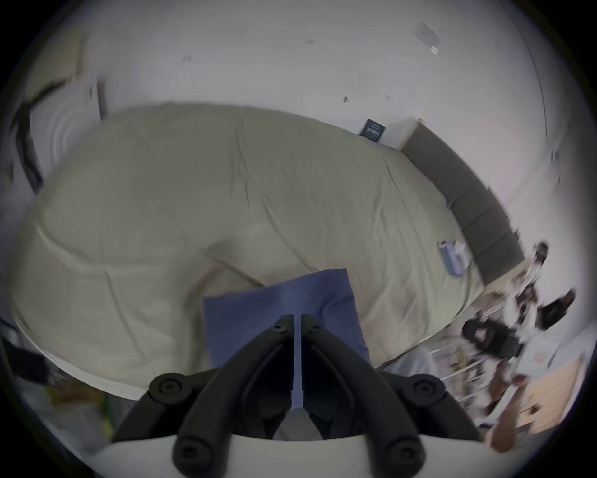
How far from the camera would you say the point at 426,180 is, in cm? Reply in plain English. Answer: In this image, the depth of the point at 426,180 is roughly 94.2 centimeters.
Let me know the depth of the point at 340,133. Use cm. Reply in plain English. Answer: The depth of the point at 340,133 is 81.2 centimeters.
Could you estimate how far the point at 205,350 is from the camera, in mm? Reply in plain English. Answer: Relative to the camera, the point at 205,350 sits at a depth of 183 millimeters.
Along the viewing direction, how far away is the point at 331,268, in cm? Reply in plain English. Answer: Measured from the camera, the point at 331,268 is 33.8 centimeters away.
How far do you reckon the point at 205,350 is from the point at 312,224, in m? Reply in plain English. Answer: The Euclidean distance from the point at 205,350 to the point at 312,224 measures 0.305 meters.
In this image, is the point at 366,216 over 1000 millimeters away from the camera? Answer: no
